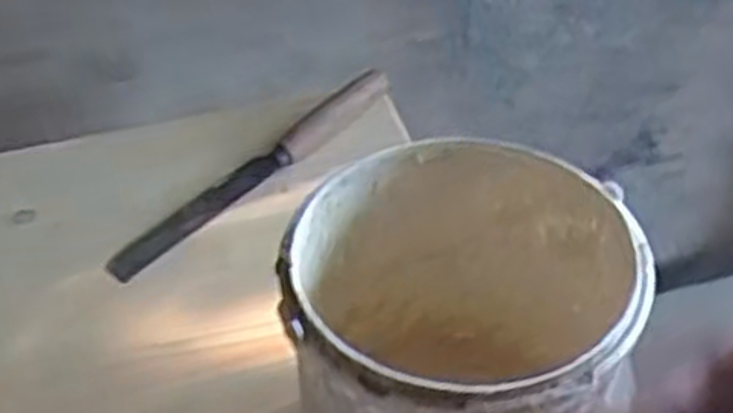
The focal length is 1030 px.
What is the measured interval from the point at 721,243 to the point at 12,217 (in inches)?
49.48

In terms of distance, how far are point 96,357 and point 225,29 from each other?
0.592 meters

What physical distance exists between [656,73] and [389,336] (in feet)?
3.017

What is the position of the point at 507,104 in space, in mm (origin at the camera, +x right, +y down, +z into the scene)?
(184, -133, 1391)

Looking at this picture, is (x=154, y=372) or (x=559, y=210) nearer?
(x=559, y=210)

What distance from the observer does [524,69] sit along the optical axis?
4.483 ft

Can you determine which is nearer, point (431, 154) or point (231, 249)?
point (431, 154)

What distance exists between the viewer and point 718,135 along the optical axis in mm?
1604

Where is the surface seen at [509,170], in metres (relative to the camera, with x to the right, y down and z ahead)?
(0.079, -0.019, 0.584)

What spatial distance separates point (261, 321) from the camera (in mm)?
731

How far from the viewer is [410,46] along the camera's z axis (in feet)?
4.359

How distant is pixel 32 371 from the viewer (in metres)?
0.710

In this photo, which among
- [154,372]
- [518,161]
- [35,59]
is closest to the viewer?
[518,161]

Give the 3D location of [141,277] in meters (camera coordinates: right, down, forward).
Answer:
(-0.170, 0.053, 0.769)

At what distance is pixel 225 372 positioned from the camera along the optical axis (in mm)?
705

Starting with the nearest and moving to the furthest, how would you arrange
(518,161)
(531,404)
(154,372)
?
(531,404), (518,161), (154,372)

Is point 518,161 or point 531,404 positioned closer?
point 531,404

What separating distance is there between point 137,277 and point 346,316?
20.2 cm

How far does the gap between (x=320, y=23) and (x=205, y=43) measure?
0.149m

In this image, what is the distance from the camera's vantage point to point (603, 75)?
142.4cm

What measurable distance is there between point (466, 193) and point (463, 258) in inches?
2.15

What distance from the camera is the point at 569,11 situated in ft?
4.411

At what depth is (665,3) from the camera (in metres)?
1.398
